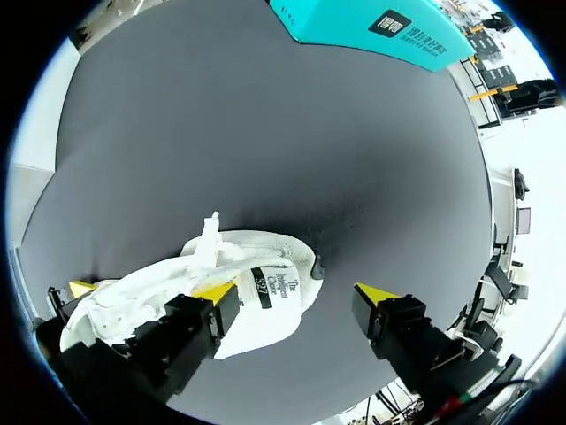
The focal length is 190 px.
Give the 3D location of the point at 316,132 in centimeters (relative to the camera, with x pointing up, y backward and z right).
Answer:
(9.1, -18.3, 2.1)

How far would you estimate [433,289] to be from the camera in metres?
0.271

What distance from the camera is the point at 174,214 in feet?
0.492

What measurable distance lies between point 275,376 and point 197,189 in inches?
10.28

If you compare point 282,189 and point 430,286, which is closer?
point 282,189

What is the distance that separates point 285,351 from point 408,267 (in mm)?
211

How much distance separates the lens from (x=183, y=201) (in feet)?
0.497

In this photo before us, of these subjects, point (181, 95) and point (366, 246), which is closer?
point (181, 95)

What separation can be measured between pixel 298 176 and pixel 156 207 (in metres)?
0.146

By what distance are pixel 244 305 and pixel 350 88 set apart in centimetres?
26.6

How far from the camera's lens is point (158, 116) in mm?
133

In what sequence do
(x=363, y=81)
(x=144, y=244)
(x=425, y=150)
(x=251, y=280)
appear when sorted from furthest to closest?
(x=425, y=150)
(x=363, y=81)
(x=144, y=244)
(x=251, y=280)

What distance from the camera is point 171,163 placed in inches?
5.69

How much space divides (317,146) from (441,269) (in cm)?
33.1

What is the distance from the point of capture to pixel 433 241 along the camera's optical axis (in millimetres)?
256

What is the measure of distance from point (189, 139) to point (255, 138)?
6.6 centimetres

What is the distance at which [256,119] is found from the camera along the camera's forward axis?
164 mm

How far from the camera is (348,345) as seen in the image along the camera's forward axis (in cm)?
21.8

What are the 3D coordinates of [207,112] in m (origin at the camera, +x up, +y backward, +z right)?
(0.105, -0.149, -0.089)

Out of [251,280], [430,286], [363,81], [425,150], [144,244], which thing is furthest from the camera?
[430,286]

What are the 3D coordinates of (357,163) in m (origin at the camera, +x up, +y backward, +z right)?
(0.063, -0.200, 0.071)

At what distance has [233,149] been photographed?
16.1 cm

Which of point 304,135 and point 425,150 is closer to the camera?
point 304,135
